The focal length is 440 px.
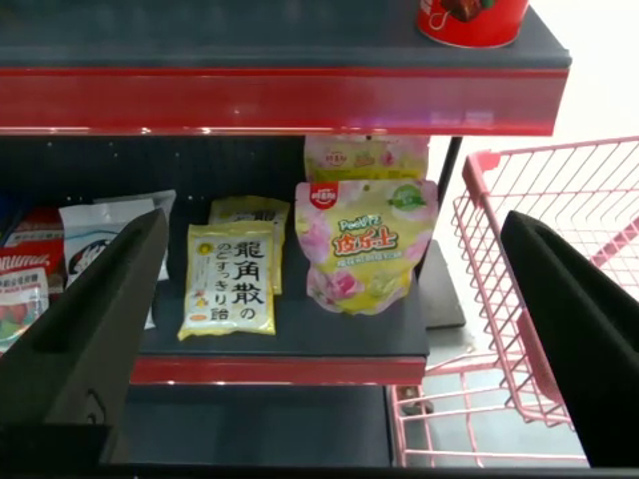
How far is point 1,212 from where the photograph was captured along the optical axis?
0.680 meters

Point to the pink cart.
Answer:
(637, 229)

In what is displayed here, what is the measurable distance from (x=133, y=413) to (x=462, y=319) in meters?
0.824

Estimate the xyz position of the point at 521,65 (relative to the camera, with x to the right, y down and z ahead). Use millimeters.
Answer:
(128, -111, 285)

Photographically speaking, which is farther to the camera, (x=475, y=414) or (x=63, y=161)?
(x=475, y=414)

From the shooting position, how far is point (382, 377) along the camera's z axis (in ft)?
2.045

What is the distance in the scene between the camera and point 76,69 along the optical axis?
0.860 ft

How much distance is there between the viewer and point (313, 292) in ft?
2.122

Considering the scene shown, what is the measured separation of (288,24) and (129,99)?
0.118m

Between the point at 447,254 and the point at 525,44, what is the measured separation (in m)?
1.061

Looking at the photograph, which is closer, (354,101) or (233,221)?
(354,101)

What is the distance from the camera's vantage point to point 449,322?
1.170 m

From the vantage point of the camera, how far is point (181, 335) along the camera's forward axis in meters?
0.591

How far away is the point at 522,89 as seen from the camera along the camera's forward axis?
0.290 metres

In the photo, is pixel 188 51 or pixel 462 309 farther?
pixel 462 309

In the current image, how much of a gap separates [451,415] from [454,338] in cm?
20.6

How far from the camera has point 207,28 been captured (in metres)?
0.293

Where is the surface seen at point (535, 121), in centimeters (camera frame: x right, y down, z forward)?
(14.5, -7.9, 30.1)
